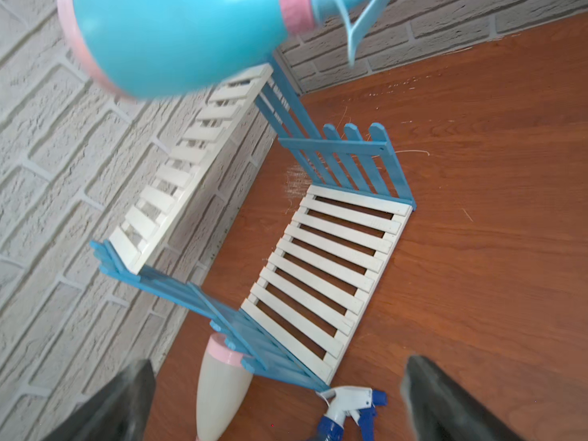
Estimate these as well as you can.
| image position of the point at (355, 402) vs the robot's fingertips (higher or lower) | lower |
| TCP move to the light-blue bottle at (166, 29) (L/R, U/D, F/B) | left 75 millimetres, then up 110 millimetres, then forward 144 millimetres |
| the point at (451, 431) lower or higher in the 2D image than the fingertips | lower |
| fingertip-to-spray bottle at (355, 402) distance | 303 millimetres |
